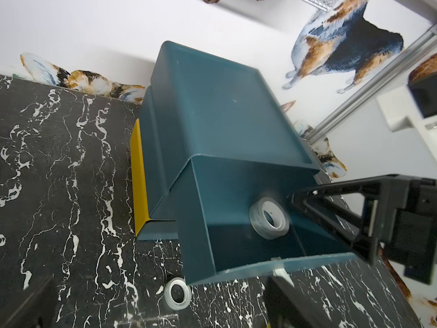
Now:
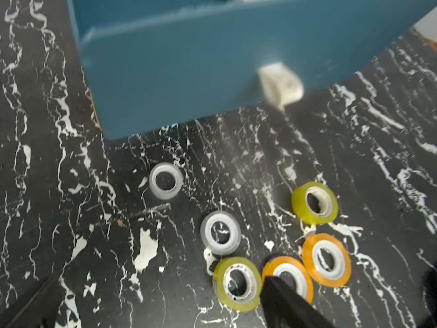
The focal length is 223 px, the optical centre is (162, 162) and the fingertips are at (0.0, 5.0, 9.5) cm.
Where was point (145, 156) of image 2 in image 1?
[164, 266]
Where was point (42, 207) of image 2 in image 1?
[80, 296]
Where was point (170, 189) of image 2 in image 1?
[180, 302]
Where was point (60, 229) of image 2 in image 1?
[91, 320]
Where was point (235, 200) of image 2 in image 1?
[226, 322]
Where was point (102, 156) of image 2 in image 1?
[132, 259]
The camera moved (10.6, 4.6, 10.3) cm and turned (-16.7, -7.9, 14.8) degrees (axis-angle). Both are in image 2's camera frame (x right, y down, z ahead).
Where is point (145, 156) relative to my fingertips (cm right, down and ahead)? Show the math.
Same point in image 1: (164, 266)
Lens distortion: small
With the camera's turn undone = (164, 266) rotated by (16.7, 7.9, -14.8) degrees = (210, 189)
Parallax in x = 210 - 145 = 65 px
Pixels from centre = 210 - 162 = 48 px
Depth = (focal length × move right - pixels from centre × move ahead) / parallax = (223 × 10.6 - 48 × 10.3) / 65 = (2363.8 - 494.4) / 65 = 1869.4 / 65 = 28.8 cm
Right of the camera = (x - centre x) × depth / focal length = (145 - 162) × 28.8 / 223 = -2.2 cm
Down from the camera = (y - centre y) × depth / focal length = (156 - 162) × 28.8 / 223 = -0.8 cm
From the fingertips = (right, down, depth) - fingertips = (-2.2, -0.8, 28.8) - (0.0, 5.0, 9.5) = (-2.2, -5.8, 19.3) cm
Between the fingers? no
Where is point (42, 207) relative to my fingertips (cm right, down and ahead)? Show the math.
Same point in image 1: (80, 296)
Lens distortion: small
With the camera's turn undone = (80, 296) rotated by (16.7, 7.9, -14.8) degrees = (144, 227)
Parallax in x = 144 - 42 = 102 px
Pixels from centre = 144 - 162 = -18 px
Depth = (focal length × move right - pixels from centre × move ahead) / parallax = (223 × 10.6 - (-18) × 10.3) / 102 = (2363.8 - (-185.4)) / 102 = 2549.2 / 102 = 25.0 cm
Right of the camera ≈ -13.4 cm
Down from the camera ≈ 4.7 cm
From the fingertips = (right, down, depth) - fingertips = (-13.4, 4.7, 25.0) - (0.0, 5.0, 9.5) = (-13.4, -0.3, 15.5) cm
Between the fingers? no
